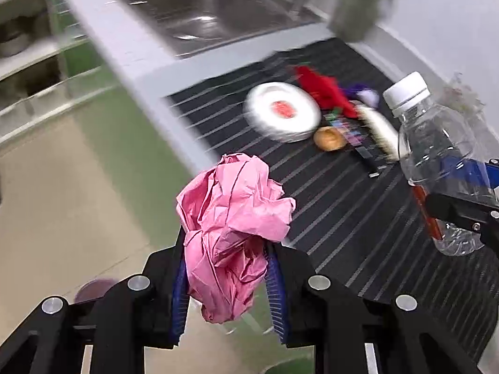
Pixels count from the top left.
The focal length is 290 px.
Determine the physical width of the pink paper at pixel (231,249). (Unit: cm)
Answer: About 3.7 centimetres
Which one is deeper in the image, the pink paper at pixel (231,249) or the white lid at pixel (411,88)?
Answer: The white lid
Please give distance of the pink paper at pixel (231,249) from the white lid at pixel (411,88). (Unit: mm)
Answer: About 153 millimetres
